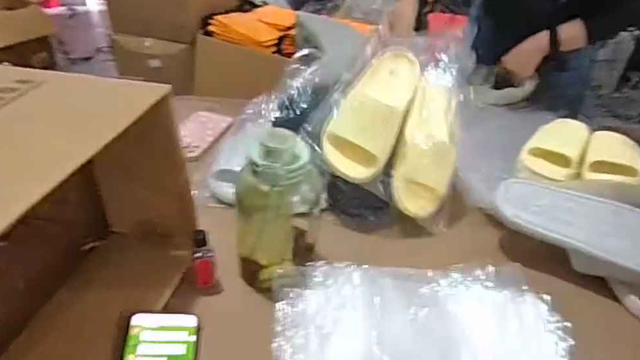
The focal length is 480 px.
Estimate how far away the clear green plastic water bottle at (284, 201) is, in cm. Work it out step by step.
Opposite edges: (271, 127), (271, 293)
Actual span ~ 21.3 cm
Span in pixels = 293 - 127 = 166 px
Distance = focal length * actual span / span in pixels = 480 * 21.3 / 166 = 61.6 cm
